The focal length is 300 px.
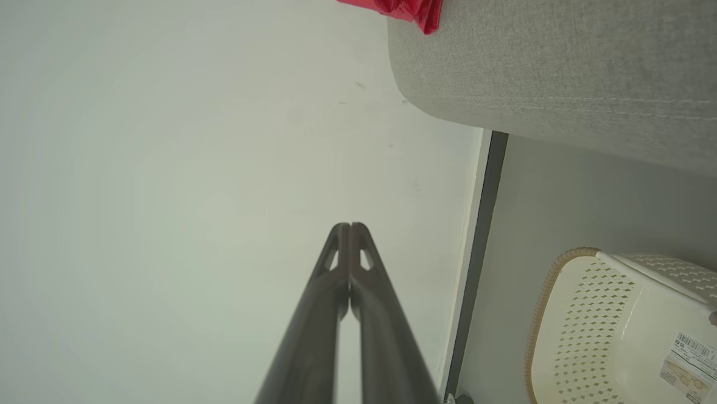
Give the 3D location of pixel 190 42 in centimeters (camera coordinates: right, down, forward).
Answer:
(-29.2, -27.7, 53.1)

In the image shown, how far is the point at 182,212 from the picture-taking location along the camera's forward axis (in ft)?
2.101

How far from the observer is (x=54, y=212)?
59.6cm

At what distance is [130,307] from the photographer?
0.701m

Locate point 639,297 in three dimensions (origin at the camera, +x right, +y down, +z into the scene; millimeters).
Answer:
(400, 134, 396)

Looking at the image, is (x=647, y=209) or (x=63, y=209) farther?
(x=63, y=209)

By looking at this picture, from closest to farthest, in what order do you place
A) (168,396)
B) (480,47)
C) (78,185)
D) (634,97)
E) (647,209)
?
(634,97) → (480,47) → (647,209) → (78,185) → (168,396)

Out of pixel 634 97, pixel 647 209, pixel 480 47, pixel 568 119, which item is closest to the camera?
pixel 634 97

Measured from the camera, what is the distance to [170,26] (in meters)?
0.519

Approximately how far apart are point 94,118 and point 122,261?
0.309 metres

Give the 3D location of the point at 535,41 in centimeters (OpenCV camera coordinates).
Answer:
(10.1, -9.1, 17.2)

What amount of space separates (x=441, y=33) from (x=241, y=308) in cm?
73.9

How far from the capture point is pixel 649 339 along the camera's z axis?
15.28 inches

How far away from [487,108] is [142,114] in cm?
60.1

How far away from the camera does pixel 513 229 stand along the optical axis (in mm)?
681

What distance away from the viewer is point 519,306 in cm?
66.4

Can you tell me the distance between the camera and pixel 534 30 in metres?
0.170

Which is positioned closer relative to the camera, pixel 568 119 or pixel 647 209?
pixel 568 119

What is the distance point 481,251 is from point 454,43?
2.077 ft

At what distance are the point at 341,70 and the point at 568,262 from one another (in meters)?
0.490

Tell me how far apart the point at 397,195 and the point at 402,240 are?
0.120 meters

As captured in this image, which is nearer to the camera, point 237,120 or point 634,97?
point 634,97

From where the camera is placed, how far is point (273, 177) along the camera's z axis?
0.638 m
